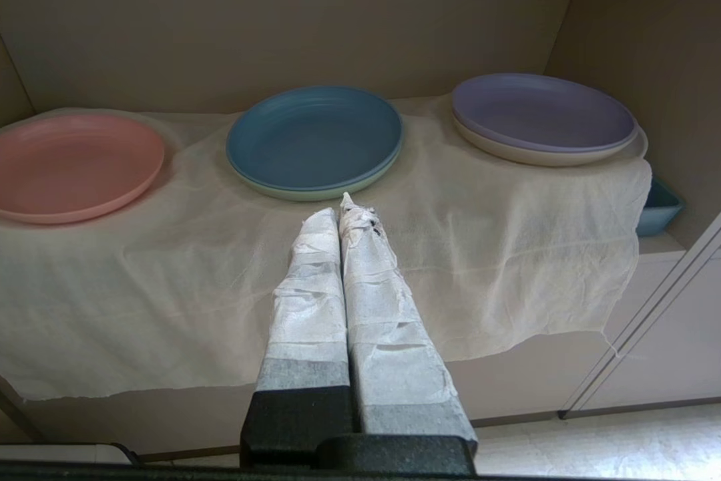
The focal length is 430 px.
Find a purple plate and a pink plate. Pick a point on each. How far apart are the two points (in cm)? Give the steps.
Purple plate: pixel (537, 112), depth ≈ 52.5 cm
Pink plate: pixel (68, 166), depth ≈ 49.1 cm
Difference across the image ≈ 56.0 cm
Depth difference = 52.5 − 49.1 = 3.4 cm
Straight-line distance = √(difference across the image² + depth difference²) = √(56.0² + 3.4²) = 56.1 cm
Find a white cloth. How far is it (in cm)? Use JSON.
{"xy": [112, 304], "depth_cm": 42.9}
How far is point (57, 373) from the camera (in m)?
0.489
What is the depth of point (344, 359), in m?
0.080
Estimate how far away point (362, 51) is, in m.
0.620
